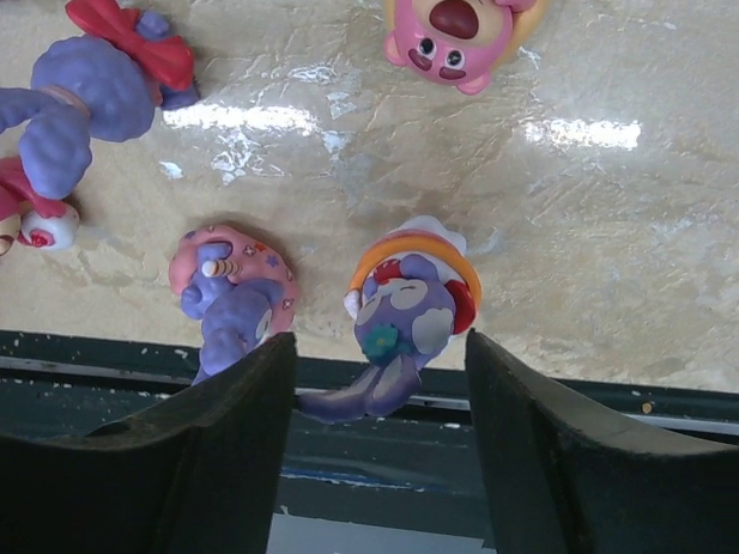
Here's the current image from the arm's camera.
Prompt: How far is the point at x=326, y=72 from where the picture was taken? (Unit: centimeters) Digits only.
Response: 18.4

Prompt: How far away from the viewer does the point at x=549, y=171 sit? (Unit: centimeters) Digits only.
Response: 19.1

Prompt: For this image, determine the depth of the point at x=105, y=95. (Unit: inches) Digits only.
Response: 5.9

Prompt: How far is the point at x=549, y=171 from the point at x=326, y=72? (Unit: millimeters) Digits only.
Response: 98

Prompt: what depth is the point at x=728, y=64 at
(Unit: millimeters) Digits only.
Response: 161

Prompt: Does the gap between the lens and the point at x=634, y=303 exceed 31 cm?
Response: Nope.

